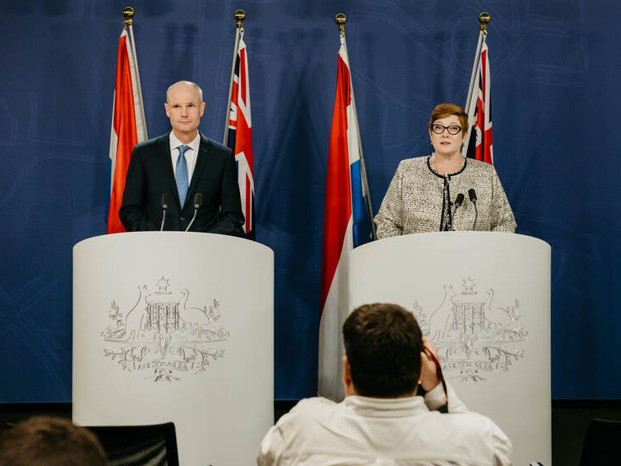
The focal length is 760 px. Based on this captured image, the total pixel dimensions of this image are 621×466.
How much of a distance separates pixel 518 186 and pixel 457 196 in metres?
1.73

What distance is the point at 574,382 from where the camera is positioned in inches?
195

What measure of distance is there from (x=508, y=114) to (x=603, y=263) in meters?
1.17

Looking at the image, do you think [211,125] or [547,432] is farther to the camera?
[211,125]

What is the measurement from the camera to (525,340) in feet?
10.4

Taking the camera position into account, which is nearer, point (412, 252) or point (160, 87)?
point (412, 252)

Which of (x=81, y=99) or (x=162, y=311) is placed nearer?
(x=162, y=311)

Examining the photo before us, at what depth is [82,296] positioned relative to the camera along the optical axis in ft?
10.5

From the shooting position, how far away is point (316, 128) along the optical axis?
5.20 m

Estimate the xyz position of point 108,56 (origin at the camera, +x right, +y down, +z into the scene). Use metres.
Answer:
(-1.37, -1.19, 5.15)

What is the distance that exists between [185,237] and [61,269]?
2205 mm

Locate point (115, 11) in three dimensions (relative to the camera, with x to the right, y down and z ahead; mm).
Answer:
(-1330, -1508, 5170)

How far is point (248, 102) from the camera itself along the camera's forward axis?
479 centimetres

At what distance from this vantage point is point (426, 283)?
10.4 ft

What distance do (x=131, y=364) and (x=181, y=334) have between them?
0.77 feet

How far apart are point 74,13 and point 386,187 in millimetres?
2424

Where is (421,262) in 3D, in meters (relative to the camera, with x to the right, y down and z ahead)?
(0.47, 0.12, 3.20)

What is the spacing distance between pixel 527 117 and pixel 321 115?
140cm

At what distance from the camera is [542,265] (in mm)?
3307

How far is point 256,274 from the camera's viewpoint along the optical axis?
10.9 ft

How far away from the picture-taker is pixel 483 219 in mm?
3749
